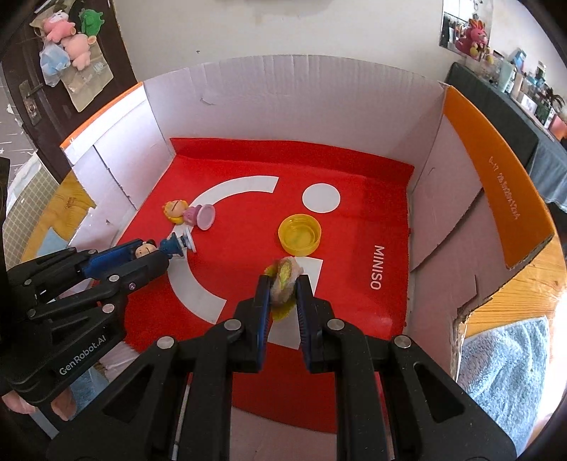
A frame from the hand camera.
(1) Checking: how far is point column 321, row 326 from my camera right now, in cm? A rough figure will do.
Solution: 7 centimeters.
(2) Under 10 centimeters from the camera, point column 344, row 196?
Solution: No.
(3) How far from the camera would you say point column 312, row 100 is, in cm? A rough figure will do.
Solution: 15 centimeters.
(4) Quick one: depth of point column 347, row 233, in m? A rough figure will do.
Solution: 0.16 meters.
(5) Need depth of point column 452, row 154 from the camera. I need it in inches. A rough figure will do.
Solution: 4 inches.
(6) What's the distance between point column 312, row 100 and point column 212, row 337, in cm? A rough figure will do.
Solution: 17 centimeters.
